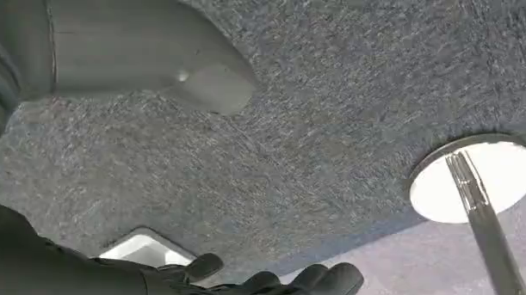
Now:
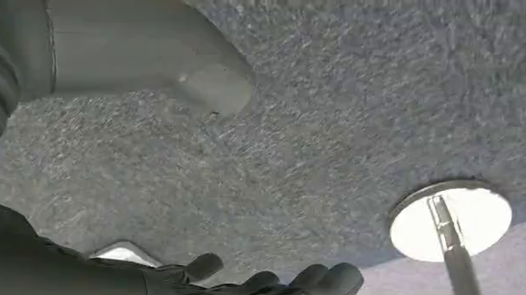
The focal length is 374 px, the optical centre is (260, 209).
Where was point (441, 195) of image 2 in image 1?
[460, 152]
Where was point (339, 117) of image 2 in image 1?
[348, 78]
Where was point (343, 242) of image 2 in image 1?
[361, 211]
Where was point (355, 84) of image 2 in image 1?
[362, 41]
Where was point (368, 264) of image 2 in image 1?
[389, 232]
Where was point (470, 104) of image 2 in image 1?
[487, 50]
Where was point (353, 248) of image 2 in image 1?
[372, 217]
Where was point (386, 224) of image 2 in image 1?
[405, 187]
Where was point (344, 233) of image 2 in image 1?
[362, 201]
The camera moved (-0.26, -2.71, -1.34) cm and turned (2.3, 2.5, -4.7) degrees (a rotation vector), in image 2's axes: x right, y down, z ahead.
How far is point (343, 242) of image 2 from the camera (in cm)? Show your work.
Same point in image 1: (361, 211)
Lens distortion: small
Corrected for the turn = (361, 211) rotated by (-2.3, -2.5, 4.7) degrees = (343, 233)
Disparity in y = 233 - 242 = -9 px, too small to triangulate
Estimated depth ≈ 108.4 cm
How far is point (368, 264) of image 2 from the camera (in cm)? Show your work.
Same point in image 1: (389, 232)
Lens distortion: small
Corrected for the turn = (389, 232) rotated by (-2.3, -2.5, 4.7) degrees = (369, 256)
Disparity in y = 256 - 264 = -8 px, too small to triangulate
Estimated depth ≈ 115.1 cm
